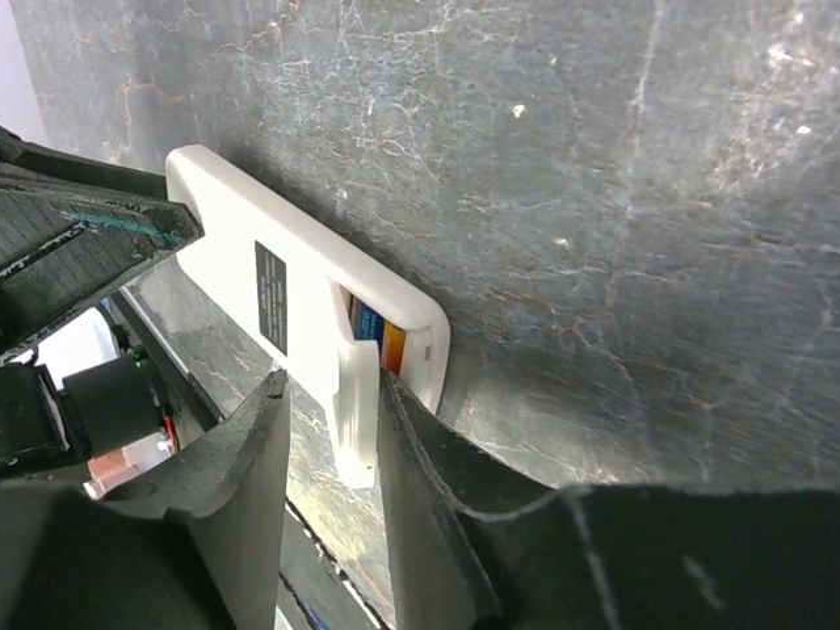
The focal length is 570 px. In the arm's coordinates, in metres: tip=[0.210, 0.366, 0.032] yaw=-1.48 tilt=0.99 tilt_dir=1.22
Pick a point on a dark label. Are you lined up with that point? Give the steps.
Dark label: at (269, 265)
Going straight down, the gripper lands at: (333, 381)
Error right in the picture ~ -0.043 m
Error up in the picture ~ 0.016 m
Picture right, in the arm's axes = (cos(yaw), sin(yaw)) = (cos(-1.48), sin(-1.48)) = (0.091, -0.996)
Picture up, in the arm's axes = (-sin(yaw), cos(yaw)) = (0.996, 0.091)
Move = error right * picture right + error up * picture up = -0.043 * (0.091, -0.996) + 0.016 * (0.996, 0.091) = (0.012, 0.044) m
New position = tip + move = (0.210, 0.366) + (0.012, 0.044) = (0.222, 0.410) m
Distance to move = sqrt(0.012**2 + 0.044**2) = 0.046 m
Lined up (within 0.02 m)? 0.046 >= 0.02, so no
